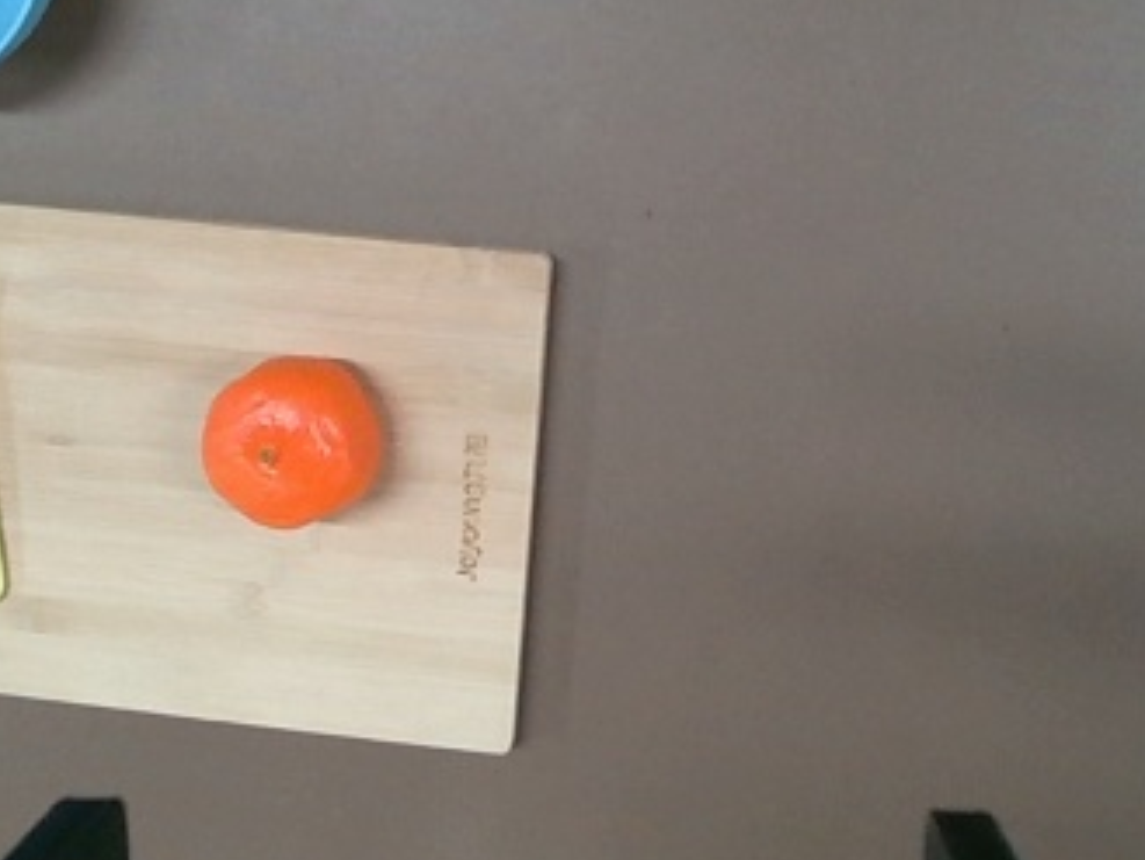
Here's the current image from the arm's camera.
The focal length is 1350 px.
A grasp on the orange @ (297, 436) requires a jaw opening of about 0.076 m.
